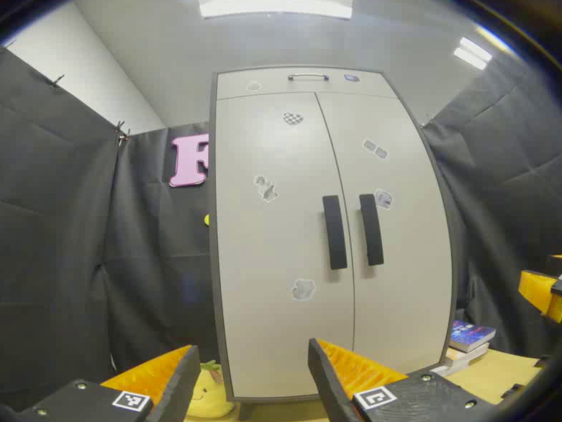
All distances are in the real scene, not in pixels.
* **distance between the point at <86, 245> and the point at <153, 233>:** 0.349 meters
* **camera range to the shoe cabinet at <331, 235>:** 0.427 meters
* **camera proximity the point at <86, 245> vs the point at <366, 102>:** the point at <366, 102>
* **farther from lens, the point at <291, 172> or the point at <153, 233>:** the point at <153, 233>
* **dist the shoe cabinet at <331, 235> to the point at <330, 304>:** 0.165 meters
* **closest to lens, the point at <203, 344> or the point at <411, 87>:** the point at <203, 344>
